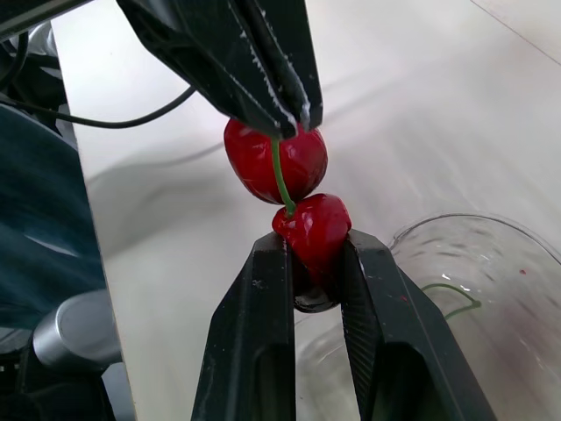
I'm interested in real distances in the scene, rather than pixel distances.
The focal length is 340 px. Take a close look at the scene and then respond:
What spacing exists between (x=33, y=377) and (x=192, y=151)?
0.288m

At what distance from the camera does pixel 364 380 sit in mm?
66

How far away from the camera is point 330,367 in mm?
211

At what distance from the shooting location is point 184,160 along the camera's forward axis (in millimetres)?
304

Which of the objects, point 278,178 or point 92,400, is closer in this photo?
point 278,178

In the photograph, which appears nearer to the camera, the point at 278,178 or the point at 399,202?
the point at 278,178

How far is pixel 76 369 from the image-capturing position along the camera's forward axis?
1.203ft

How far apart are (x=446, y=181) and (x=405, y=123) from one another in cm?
5.8

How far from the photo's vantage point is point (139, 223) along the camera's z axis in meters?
0.289

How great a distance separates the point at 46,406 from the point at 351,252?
38.4cm

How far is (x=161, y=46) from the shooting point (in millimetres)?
72

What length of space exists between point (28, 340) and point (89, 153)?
0.239 meters

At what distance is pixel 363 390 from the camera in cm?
6.7

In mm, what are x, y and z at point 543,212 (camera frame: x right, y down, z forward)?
(170, 1, 221)

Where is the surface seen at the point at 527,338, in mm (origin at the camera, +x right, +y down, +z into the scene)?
(139, 72, 192)

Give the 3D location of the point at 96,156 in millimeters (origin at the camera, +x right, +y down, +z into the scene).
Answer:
(-178, -53, 331)

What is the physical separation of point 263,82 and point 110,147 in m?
0.313

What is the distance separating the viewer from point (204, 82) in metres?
0.073

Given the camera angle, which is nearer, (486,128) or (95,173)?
(486,128)

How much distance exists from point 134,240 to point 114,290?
0.042 m

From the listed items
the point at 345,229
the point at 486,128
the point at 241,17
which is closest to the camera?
the point at 241,17

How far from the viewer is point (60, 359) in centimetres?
36.3

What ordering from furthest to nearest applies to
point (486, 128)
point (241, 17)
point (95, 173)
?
1. point (95, 173)
2. point (486, 128)
3. point (241, 17)
